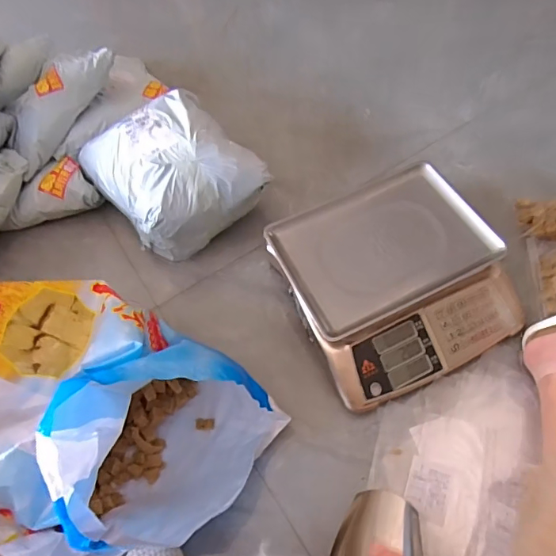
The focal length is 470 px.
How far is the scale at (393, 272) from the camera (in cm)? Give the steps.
Endpoints: (305, 326), (497, 233)
Actual size ≈ 36.6 cm
Size in pixels = √((497 - 305)² + (326 - 233)²) = 213 px
Distance = focal length · actual size / size in pixels = 470 · 36.6 / 213 = 80.8 cm
